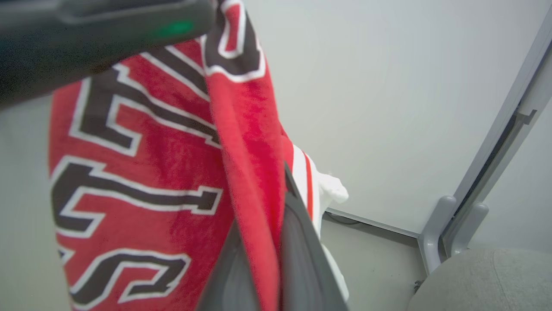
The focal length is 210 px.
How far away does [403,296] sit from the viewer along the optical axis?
56.2 centimetres

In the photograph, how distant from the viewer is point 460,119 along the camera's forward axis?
483 mm

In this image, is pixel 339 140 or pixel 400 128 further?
pixel 339 140

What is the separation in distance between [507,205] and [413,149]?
0.289 metres

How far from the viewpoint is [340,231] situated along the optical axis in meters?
0.750

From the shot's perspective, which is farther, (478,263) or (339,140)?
(339,140)

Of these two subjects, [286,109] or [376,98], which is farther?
[286,109]

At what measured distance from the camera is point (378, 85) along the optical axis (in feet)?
1.706

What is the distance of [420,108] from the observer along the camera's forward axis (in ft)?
1.660

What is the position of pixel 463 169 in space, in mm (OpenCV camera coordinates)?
(487, 41, 528)

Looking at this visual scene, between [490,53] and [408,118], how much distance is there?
0.654 feet

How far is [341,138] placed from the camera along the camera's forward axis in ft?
2.015

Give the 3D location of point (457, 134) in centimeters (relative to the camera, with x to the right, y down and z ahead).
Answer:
(44.5, -4.7, 49.9)

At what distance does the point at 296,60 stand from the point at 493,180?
59.7 cm

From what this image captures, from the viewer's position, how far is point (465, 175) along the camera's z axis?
0.532 m

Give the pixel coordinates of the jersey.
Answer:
(150, 164)

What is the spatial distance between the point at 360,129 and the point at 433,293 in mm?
390

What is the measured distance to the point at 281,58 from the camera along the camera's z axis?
579mm
